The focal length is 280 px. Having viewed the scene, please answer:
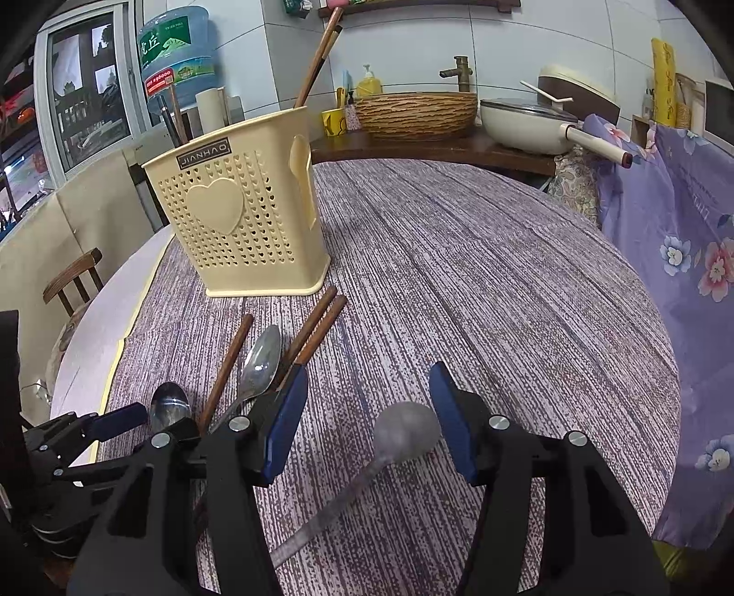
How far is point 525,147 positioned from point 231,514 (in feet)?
2.535

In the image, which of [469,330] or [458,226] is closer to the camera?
[469,330]

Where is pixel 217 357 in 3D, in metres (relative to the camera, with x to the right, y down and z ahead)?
(-0.121, 0.049, 0.201)

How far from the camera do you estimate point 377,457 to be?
0.446 feet

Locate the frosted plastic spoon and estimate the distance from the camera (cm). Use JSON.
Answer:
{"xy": [406, 433], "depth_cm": 14.5}

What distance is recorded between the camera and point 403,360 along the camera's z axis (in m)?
0.184

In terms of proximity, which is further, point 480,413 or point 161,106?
point 161,106

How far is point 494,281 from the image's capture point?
23.1cm

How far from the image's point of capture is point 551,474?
56mm

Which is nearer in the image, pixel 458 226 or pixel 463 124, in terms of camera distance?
pixel 458 226

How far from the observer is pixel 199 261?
235mm

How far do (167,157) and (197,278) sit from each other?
0.551 feet

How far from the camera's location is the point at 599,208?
1.571 feet

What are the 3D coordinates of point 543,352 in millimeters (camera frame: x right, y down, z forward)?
(125, 40, 170)

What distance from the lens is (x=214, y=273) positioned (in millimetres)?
243

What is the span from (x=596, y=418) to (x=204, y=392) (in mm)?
273

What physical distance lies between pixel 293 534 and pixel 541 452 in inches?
4.95

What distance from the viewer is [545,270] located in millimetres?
234
